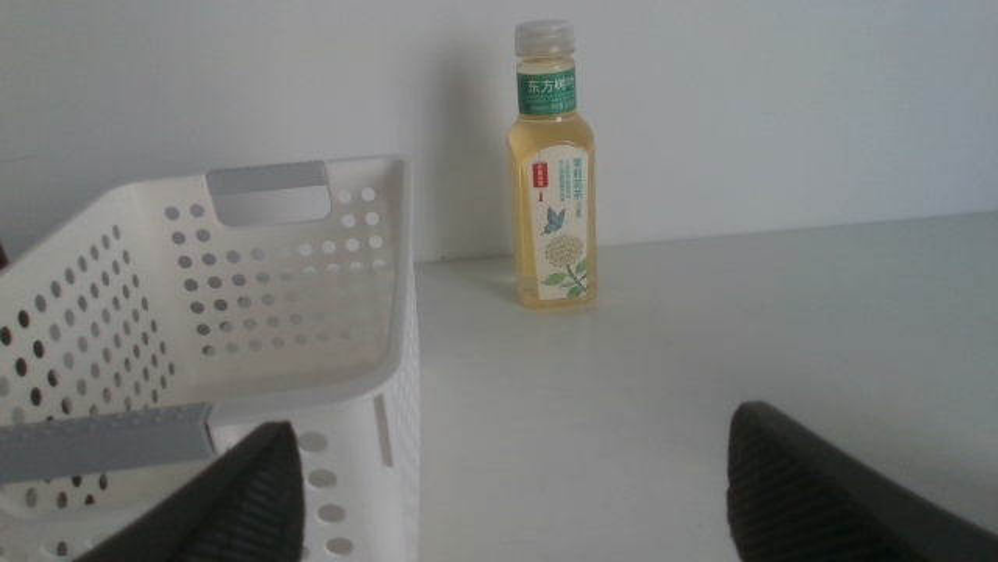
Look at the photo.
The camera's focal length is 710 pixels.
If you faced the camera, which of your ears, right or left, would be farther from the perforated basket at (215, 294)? left
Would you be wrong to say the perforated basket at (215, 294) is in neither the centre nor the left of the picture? yes
